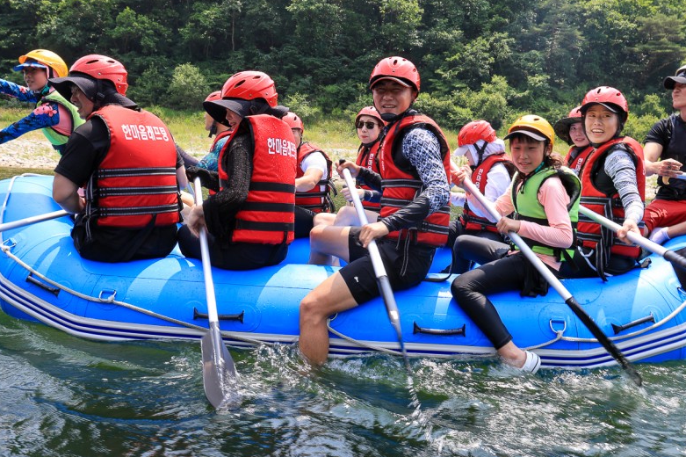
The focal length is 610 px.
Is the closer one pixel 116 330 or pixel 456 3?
pixel 116 330

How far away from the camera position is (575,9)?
4390 centimetres

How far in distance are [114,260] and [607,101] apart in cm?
401

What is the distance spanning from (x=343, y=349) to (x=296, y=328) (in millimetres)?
374

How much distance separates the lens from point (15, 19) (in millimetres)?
38773

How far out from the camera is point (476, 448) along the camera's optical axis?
138 inches

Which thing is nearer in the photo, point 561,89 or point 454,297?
point 454,297

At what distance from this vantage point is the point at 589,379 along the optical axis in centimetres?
435

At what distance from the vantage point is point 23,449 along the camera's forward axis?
11.1 feet

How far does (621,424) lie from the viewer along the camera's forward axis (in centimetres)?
380

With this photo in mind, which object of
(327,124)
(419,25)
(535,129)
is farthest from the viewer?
(419,25)

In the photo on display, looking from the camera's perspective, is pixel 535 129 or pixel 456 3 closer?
pixel 535 129

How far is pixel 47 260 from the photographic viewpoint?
16.2ft

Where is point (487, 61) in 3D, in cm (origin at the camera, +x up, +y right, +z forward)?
(1067, 924, 3865)

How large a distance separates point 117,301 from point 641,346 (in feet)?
12.9

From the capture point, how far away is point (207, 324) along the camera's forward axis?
4585 mm

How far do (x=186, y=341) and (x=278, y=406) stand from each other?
108cm

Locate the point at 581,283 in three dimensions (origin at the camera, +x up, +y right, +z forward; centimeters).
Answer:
(-42, 183, 464)

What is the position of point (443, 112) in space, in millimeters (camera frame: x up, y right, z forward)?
(6777, 5880, 35467)

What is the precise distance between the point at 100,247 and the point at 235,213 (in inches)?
45.5

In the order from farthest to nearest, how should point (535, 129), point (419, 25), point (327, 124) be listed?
point (419, 25) → point (327, 124) → point (535, 129)

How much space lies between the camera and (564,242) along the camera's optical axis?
4096 millimetres

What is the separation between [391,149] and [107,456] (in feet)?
8.37
